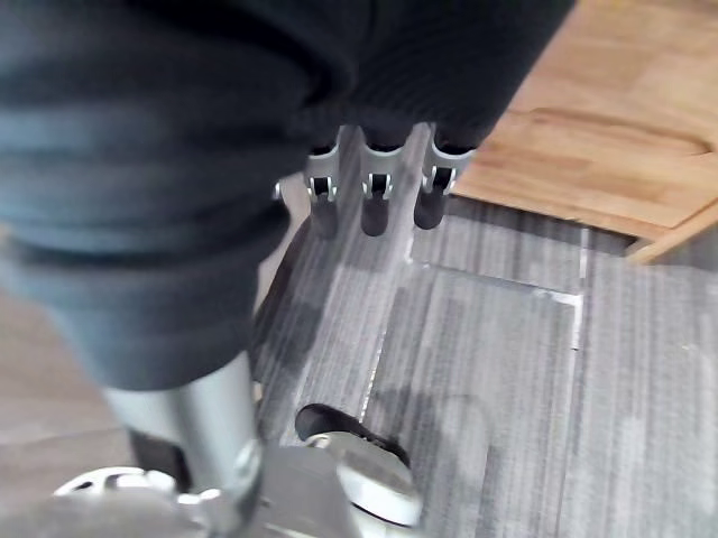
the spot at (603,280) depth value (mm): 585
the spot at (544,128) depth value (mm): 422
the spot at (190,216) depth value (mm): 58
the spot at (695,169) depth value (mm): 394
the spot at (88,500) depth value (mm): 107
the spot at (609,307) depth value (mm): 571
